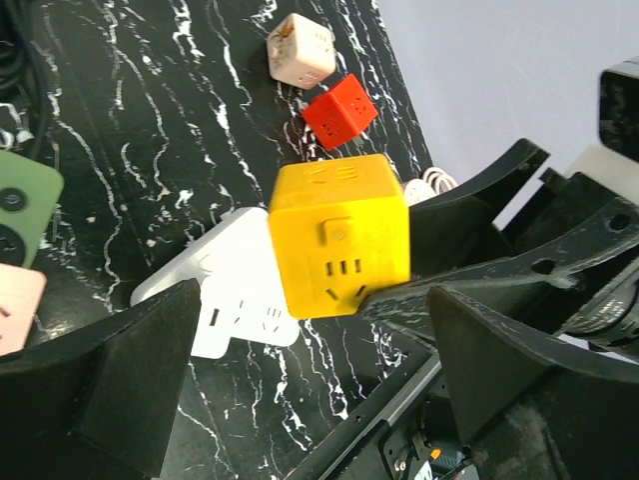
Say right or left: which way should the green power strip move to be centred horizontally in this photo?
right
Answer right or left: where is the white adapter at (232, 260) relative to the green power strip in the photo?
right
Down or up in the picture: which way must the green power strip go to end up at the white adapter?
down
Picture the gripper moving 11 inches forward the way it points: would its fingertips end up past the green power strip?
yes
